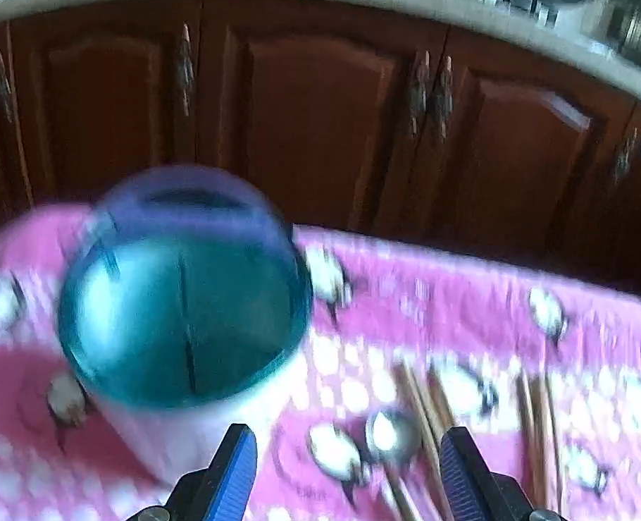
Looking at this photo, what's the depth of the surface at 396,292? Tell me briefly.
Around 33 cm.

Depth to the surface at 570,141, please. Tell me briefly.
I'd say 71 cm.

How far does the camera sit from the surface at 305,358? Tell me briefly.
The depth is 31 cm.

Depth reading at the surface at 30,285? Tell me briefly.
I'd say 30 cm.

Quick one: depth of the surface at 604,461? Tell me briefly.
Maybe 26 cm.

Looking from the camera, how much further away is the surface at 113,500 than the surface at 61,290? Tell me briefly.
That's about 3 cm.

